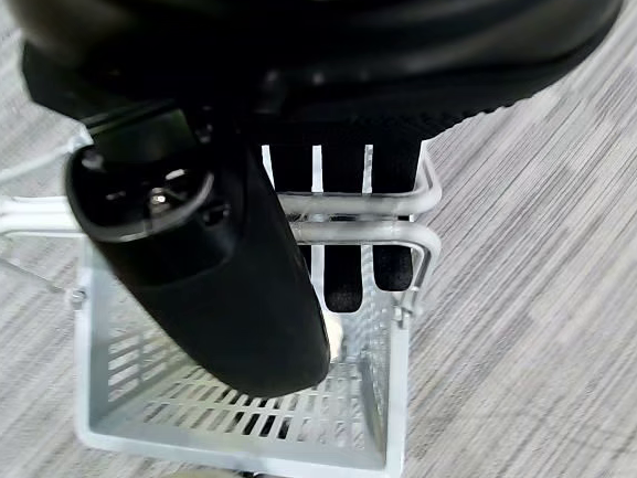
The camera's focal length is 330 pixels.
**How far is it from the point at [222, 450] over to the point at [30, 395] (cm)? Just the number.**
56

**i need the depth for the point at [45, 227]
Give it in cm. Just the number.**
17

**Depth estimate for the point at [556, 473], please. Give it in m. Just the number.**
0.57

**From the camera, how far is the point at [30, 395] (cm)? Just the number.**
58

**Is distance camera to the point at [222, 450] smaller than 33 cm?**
Yes.

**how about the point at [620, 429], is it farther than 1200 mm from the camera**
No.

